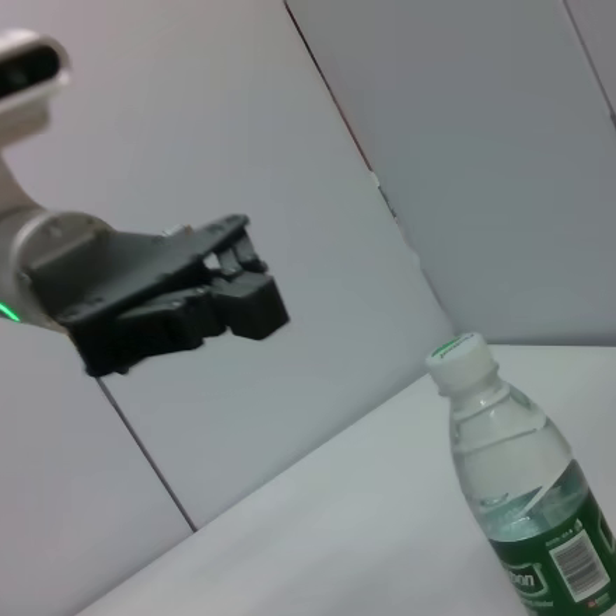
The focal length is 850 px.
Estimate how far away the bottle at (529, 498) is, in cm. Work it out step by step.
Actual size ≈ 5.7 cm
Edge pixels: (479, 524), (582, 472)
Apparent size = √((582 − 479)² + (524 − 472)²) = 115 px
Depth = focal length × actual size ÷ apparent size = 850 × 5.7 ÷ 115 = 42.1 cm
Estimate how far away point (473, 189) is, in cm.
88.4
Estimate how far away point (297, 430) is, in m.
0.980
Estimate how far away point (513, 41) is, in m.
0.727
